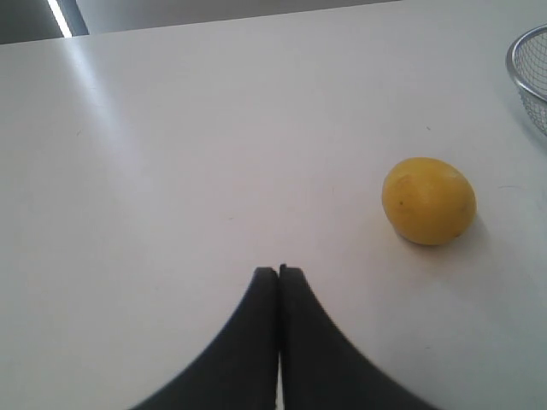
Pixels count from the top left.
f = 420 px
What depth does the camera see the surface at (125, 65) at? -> 61.3 centimetres
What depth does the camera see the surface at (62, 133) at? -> 47.1 centimetres
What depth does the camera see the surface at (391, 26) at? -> 61.2 centimetres
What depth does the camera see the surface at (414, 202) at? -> 26.4 centimetres
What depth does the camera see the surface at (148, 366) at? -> 24.5 centimetres
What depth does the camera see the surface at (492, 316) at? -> 24.6 centimetres
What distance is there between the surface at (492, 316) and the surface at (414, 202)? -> 7.8 centimetres
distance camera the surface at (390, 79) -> 48.6 centimetres
